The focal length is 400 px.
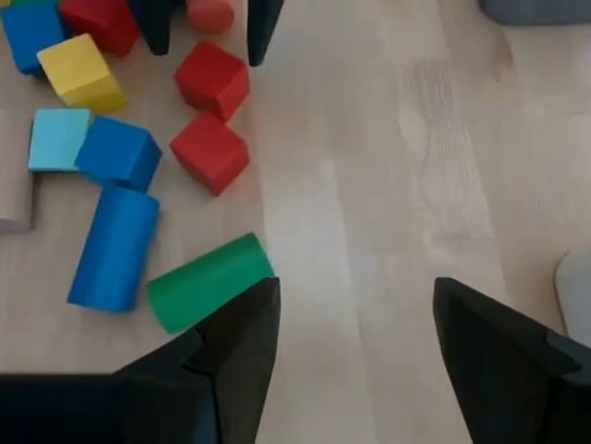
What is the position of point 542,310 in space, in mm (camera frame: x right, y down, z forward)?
(150, 53, 231)

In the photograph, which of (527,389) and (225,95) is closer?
(527,389)

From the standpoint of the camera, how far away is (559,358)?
6.0 centimetres

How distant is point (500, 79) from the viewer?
10.62 inches

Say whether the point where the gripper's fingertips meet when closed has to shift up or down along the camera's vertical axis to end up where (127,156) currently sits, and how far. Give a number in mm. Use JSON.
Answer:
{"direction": "up", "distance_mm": 53}

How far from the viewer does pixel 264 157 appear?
248 mm

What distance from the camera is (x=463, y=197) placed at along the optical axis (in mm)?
247

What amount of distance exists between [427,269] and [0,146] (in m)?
0.243

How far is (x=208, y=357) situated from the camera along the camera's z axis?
6.4cm

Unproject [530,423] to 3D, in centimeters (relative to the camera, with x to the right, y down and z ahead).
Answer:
(3.8, 3.3, 6.2)

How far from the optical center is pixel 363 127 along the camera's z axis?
25.6 cm

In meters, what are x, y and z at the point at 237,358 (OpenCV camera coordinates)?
(-0.010, 0.023, 0.069)

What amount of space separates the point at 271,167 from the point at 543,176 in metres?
0.179

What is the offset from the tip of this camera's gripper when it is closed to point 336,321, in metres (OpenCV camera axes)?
(0.006, 0.037, 0.117)

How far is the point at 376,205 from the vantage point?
243 millimetres

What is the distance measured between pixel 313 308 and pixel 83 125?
0.541ft

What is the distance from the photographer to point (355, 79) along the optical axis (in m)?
0.265

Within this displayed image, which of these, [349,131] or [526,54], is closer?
[349,131]

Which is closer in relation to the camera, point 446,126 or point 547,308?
point 547,308

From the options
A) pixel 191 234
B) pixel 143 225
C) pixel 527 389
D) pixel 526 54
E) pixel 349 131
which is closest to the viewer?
pixel 527 389

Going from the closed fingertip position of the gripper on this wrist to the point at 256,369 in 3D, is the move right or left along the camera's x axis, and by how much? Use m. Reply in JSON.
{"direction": "left", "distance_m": 0.025}

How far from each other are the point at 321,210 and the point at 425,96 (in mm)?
108

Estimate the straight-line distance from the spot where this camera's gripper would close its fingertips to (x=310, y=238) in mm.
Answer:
129

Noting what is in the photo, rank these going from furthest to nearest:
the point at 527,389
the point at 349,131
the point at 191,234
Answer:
the point at 349,131 > the point at 191,234 > the point at 527,389

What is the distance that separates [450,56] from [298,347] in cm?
22.0

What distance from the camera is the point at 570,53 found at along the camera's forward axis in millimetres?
278

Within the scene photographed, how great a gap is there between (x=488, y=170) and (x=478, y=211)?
0.030m
